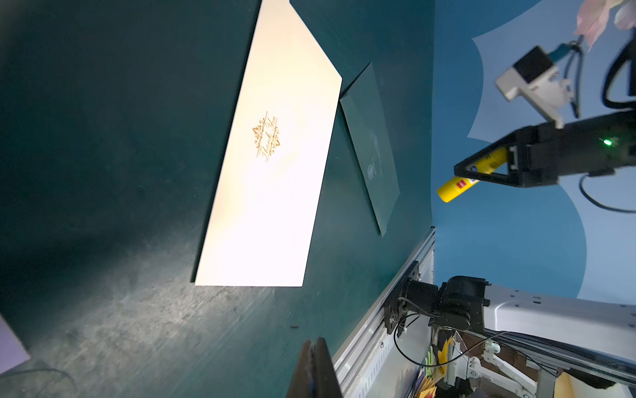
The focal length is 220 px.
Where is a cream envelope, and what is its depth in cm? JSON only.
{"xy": [255, 252], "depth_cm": 17.7}
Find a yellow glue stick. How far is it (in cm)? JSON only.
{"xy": [489, 163], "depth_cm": 30.5}
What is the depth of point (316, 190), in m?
0.229
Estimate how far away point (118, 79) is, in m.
0.108
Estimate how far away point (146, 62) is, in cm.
11.6
